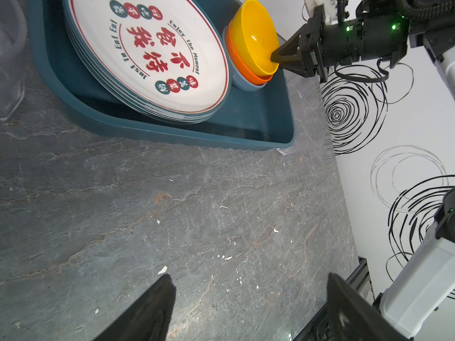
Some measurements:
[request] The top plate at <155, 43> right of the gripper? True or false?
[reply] false
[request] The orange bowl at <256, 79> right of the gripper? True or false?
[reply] true
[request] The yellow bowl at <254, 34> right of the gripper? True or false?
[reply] true
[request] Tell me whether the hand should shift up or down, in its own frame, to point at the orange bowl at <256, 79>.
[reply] up
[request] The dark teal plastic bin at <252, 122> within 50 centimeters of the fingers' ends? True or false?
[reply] true
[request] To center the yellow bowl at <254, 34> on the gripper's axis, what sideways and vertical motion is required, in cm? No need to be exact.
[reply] right: 1 centimeter, up: 15 centimeters
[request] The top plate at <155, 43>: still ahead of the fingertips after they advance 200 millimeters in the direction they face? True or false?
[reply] true
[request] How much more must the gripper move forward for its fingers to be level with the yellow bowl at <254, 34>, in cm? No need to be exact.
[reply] 37 centimeters
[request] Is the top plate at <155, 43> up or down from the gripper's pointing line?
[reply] up
